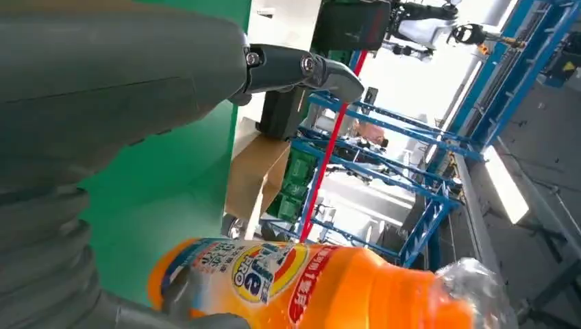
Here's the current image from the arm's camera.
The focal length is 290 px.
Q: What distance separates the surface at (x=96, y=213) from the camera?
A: Maybe 44.2 cm.
